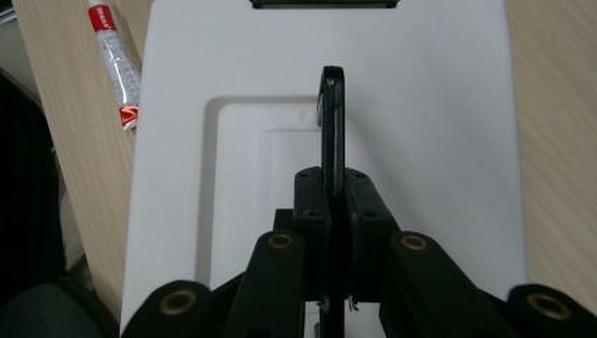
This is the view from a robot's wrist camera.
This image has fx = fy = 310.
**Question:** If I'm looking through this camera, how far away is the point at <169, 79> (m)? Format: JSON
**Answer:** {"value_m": 0.181}

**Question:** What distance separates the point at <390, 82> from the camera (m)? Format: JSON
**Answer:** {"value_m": 0.171}

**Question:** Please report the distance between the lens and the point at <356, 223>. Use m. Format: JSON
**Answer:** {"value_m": 0.075}

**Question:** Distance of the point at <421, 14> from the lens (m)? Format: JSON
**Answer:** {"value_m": 0.175}

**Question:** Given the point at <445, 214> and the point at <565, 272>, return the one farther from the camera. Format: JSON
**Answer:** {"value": "point at <565, 272>"}

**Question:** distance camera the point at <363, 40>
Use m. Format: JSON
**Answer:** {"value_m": 0.175}

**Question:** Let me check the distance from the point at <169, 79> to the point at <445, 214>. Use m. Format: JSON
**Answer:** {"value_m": 0.172}

